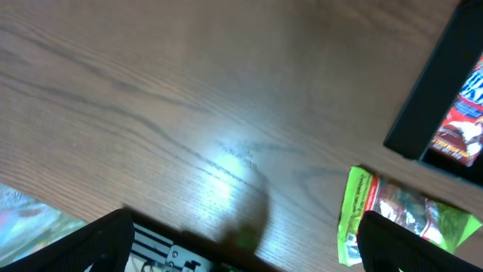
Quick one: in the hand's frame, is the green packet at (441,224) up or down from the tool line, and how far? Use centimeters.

Move 15.8 cm down.

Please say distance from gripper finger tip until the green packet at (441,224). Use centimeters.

33.1 cm away.

